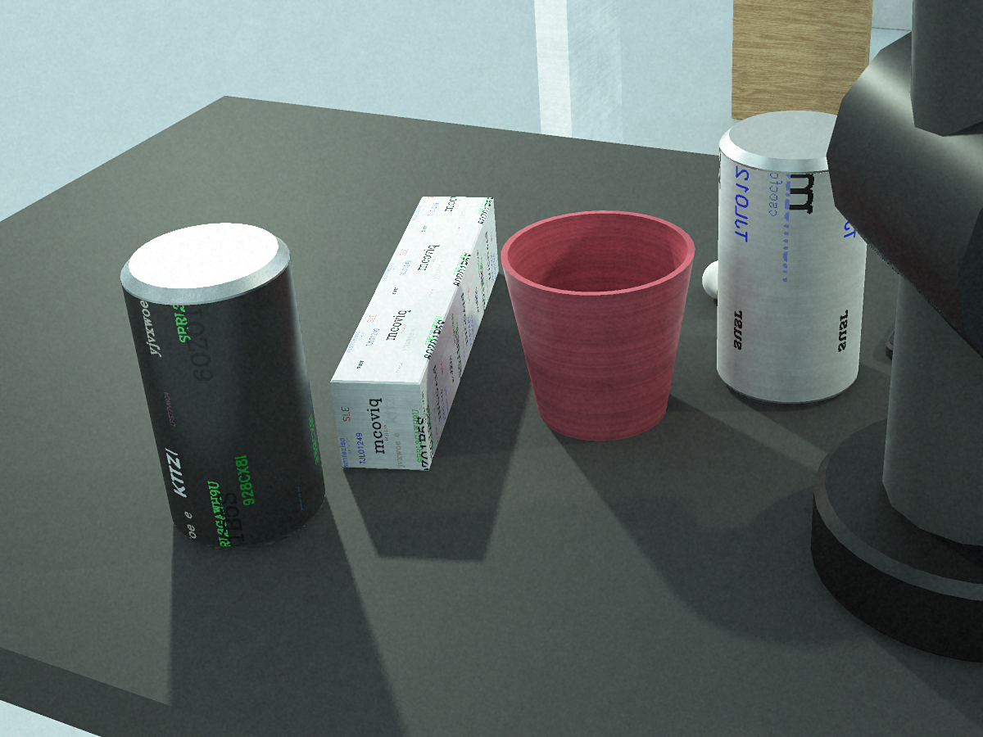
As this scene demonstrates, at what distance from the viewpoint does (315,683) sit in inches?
21.04

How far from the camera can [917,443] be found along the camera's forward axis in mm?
521

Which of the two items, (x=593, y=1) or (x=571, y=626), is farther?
(x=593, y=1)

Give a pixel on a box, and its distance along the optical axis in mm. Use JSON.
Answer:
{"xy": [416, 336], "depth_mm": 662}

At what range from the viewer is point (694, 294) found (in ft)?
2.551

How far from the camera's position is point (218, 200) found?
931 millimetres

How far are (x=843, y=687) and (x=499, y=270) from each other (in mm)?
366

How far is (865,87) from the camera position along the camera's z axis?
1.670 ft

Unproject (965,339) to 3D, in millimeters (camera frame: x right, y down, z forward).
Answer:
(153, -9, 472)

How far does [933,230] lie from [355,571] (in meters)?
0.266

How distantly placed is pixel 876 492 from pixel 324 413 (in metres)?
0.268

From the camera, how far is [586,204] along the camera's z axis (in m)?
0.888

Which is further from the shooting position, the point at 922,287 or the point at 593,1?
the point at 593,1

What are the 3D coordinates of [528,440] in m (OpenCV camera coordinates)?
(0.017, 0.033, 0.666)

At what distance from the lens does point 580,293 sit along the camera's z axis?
2.007 ft

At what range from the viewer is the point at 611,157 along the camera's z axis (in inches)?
37.37

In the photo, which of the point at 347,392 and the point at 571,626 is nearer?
the point at 571,626

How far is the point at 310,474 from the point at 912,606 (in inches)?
9.65

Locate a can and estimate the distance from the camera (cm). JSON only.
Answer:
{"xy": [226, 383], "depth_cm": 56.4}
